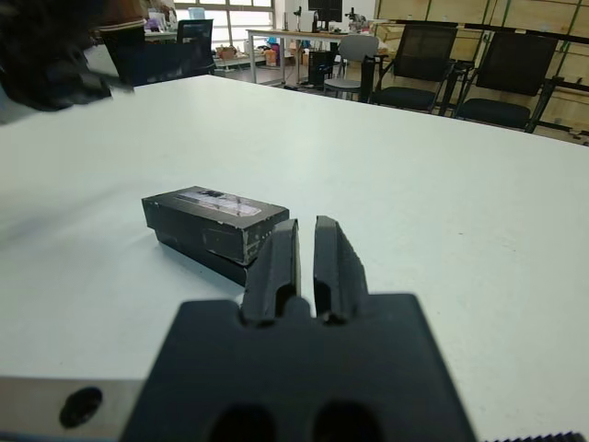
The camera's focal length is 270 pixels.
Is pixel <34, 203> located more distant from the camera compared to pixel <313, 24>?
No
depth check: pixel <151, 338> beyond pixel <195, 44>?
No
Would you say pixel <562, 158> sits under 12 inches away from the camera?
No
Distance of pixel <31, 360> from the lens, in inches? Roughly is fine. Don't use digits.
Six inches
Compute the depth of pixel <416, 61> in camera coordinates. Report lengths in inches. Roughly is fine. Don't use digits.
Eighty-one inches
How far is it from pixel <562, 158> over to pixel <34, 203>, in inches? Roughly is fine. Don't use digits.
Twenty-eight inches
